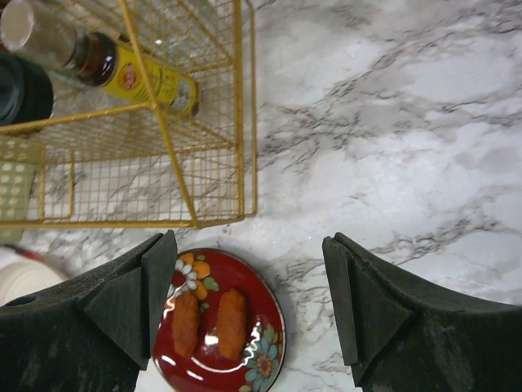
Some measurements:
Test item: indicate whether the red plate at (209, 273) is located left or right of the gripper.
Left.
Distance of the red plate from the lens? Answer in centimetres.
Approx. 32.9 cm.
